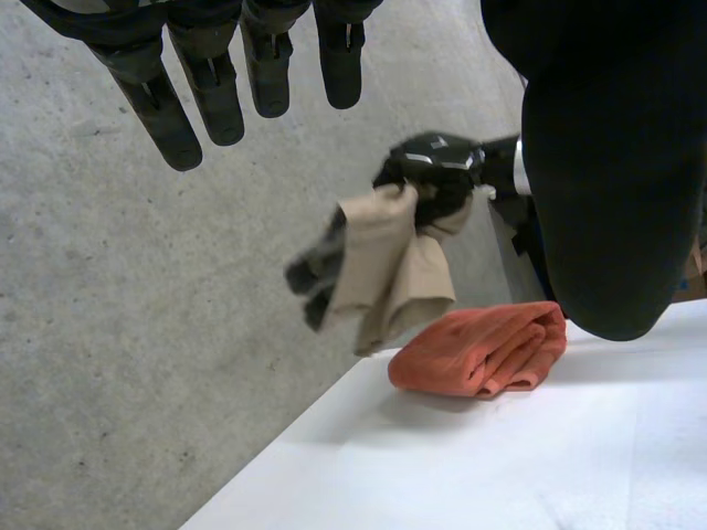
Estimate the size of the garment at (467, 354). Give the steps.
Physical size ~ 25.3 cm
Edge pixels: (390, 362), (565, 344)
Size in the image = sqrt((565 - 390)**2 + (362 - 344)**2) = 176 px
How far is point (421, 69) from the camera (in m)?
1.523
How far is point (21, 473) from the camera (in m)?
0.492
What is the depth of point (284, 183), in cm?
90.5
